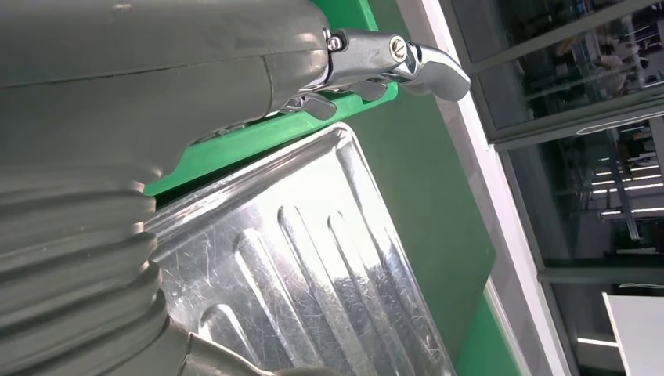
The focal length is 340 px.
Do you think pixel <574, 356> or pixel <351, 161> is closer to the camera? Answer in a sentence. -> Pixel <351, 161> sits closer.
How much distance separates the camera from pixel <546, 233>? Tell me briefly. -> Around 10.5 ft.
